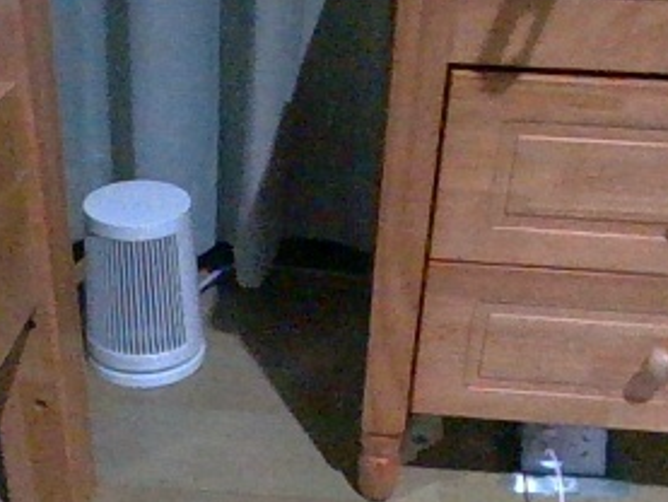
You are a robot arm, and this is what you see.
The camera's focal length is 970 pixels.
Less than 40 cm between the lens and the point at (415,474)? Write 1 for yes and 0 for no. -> 0
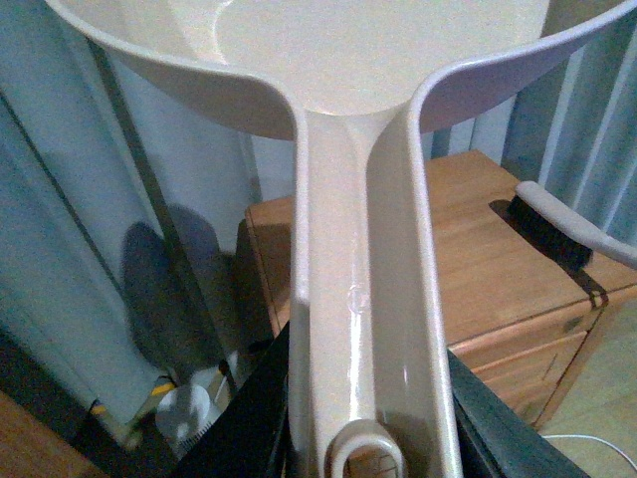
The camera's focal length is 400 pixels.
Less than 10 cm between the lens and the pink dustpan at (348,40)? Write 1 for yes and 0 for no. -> 0
